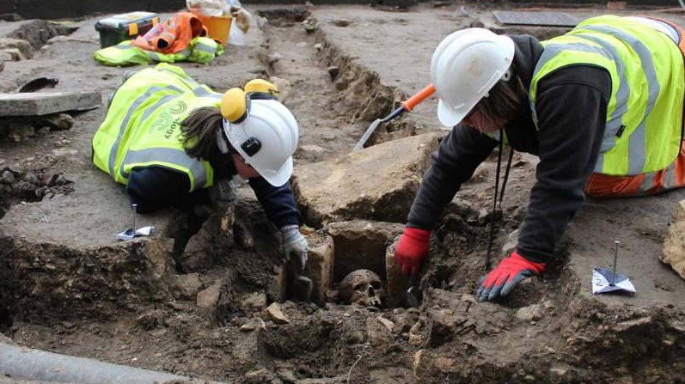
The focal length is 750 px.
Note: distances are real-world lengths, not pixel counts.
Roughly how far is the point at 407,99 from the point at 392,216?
1573mm

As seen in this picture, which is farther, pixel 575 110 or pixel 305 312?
pixel 305 312

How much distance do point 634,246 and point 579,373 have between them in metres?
0.70

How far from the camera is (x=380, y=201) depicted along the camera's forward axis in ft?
13.3

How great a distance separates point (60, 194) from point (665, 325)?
2749mm

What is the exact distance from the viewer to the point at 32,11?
971 cm

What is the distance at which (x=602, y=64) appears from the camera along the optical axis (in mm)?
2852

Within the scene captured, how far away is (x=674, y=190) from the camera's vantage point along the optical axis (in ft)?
11.7

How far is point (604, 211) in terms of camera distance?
333cm

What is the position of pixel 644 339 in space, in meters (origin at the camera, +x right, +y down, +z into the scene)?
(1.04, 0.51, 2.60)

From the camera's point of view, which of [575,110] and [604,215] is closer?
[575,110]

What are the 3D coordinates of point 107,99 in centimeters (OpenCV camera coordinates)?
(-168, -66, 539)

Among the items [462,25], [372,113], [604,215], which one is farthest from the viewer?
[462,25]

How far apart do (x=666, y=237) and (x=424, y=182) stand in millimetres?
1062

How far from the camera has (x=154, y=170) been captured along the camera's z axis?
3.38 meters

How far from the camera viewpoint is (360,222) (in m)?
4.03

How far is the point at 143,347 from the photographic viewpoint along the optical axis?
2.98 m

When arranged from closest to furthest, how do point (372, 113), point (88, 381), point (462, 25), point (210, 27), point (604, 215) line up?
1. point (88, 381)
2. point (604, 215)
3. point (372, 113)
4. point (210, 27)
5. point (462, 25)

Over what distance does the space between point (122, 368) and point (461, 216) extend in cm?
181

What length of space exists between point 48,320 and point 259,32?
221 inches

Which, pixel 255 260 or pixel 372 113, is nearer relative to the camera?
pixel 255 260

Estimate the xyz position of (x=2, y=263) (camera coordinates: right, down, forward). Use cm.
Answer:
(-146, 31, 323)

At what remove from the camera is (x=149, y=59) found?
21.9 ft
